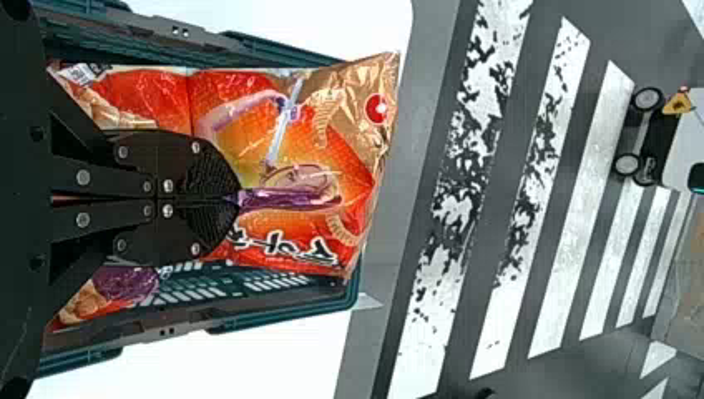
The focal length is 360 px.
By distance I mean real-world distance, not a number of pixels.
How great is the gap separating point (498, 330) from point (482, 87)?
5.159ft

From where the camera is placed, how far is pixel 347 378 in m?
1.643

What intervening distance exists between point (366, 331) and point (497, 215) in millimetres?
1012

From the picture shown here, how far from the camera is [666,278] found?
4662 mm

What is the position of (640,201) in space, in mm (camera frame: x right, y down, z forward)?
(2775, 40, 3438)

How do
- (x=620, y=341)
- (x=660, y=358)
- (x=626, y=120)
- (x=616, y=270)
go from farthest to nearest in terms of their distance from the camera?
(x=660, y=358) > (x=620, y=341) > (x=616, y=270) > (x=626, y=120)

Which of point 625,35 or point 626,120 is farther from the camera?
point 626,120

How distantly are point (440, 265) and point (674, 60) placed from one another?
318.0 centimetres

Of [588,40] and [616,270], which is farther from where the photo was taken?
[616,270]

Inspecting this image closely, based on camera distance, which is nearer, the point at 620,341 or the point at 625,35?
the point at 625,35

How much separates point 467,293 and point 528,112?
1.089 m

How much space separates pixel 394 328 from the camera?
1.749 meters

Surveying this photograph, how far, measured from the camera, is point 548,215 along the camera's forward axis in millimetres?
2428

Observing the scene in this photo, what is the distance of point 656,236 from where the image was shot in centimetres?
402.2

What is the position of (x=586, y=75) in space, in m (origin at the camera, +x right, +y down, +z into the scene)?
(1.536, -0.800, 2.335)

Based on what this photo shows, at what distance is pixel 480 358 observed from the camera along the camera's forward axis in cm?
230.4

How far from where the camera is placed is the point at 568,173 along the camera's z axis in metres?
2.470

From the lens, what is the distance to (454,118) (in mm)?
1685

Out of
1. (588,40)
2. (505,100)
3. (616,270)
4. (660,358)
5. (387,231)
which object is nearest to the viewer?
(387,231)

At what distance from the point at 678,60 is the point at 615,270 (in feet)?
6.526

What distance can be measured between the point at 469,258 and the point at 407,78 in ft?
3.490

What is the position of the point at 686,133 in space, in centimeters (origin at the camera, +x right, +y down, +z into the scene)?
(238.3, -45.6, 254.5)

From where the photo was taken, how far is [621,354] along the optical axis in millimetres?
4220
